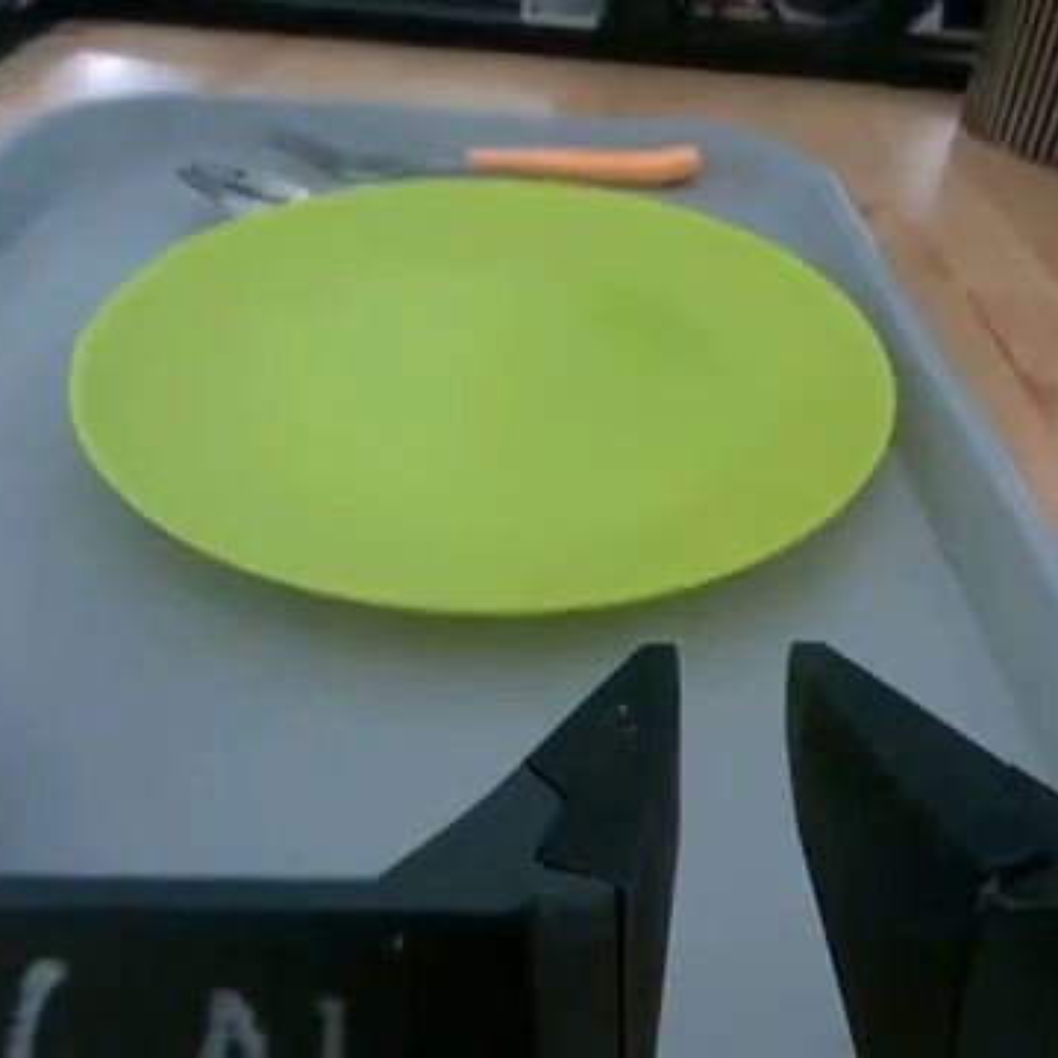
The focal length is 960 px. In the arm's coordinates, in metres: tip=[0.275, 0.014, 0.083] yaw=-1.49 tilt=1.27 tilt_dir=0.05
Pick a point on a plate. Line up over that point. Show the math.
Plate: at (465, 395)
Spot straight below the gripper: (665, 1053)
Offset right in the image ≈ -0.059 m
Offset up in the image ≈ 0.182 m
Image right, in the arm's axes = (cos(yaw), sin(yaw)) = (cos(-1.49), sin(-1.49)) = (0.081, -0.997)
Image up, in the arm's axes = (-sin(yaw), cos(yaw)) = (0.997, 0.081)
Move = offset right × image right + offset up × image up = -0.059 × (0.081, -0.997) + 0.182 × (0.997, 0.081) = (0.177, 0.074) m
New position = tip + move = (0.275, 0.014) + (0.177, 0.074) = (0.452, 0.088) m
Distance to move = √(0.177² + 0.074²) = 0.192 m
Lined up to begin with (within 0.02 m)? 0.192 ≥ 0.02, so no
